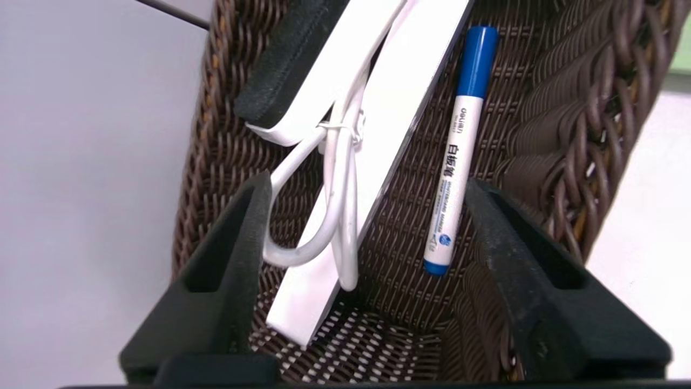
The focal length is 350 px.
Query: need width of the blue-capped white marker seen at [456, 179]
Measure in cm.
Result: Around 1.6 cm.
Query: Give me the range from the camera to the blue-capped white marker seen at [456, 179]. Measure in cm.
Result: Around 21.7 cm.
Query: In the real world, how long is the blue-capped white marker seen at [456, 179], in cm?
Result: Around 15.4 cm.
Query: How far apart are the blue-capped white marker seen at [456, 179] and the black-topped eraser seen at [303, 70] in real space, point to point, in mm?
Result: Around 113 mm.
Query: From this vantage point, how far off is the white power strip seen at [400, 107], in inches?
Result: Around 6.9 in.
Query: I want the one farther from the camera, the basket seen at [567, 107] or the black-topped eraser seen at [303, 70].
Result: The black-topped eraser.
